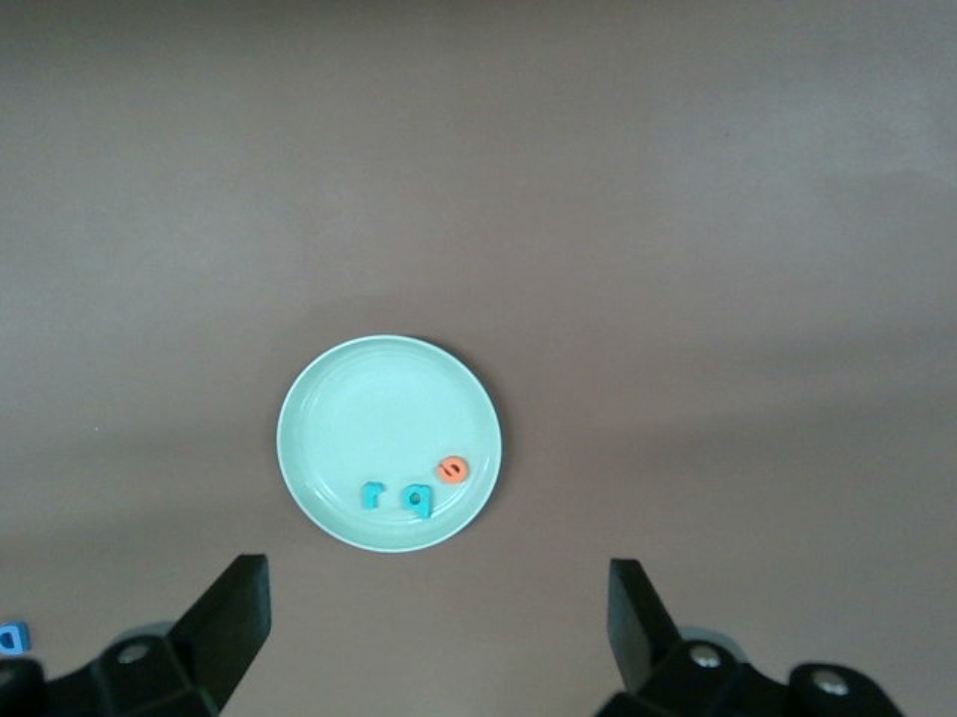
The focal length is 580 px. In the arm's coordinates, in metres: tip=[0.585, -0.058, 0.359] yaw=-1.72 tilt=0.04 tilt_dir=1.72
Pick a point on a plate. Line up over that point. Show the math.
Plate: pixel (386, 433)
Where the gripper would land: (482, 375)
Error right in the image ≈ -0.088 m
Error up in the image ≈ -0.053 m
Image right, in the arm's axes = (cos(yaw), sin(yaw)) = (cos(-1.72), sin(-1.72)) = (-0.149, -0.989)
Image up, in the arm's axes = (-sin(yaw), cos(yaw)) = (0.989, -0.149)
Move = error right × image right + error up × image up = -0.088 × (-0.149, -0.989) + (-0.053) × (0.989, -0.149) = (-0.039, 0.095) m
New position = tip + move = (0.585, -0.058) + (-0.039, 0.095) = (0.546, 0.037) m
Length of the move = √((-0.039)² + 0.095²) = 0.103 m
Lined up before the move (within 0.02 m)? 0.103 ≥ 0.02, so no
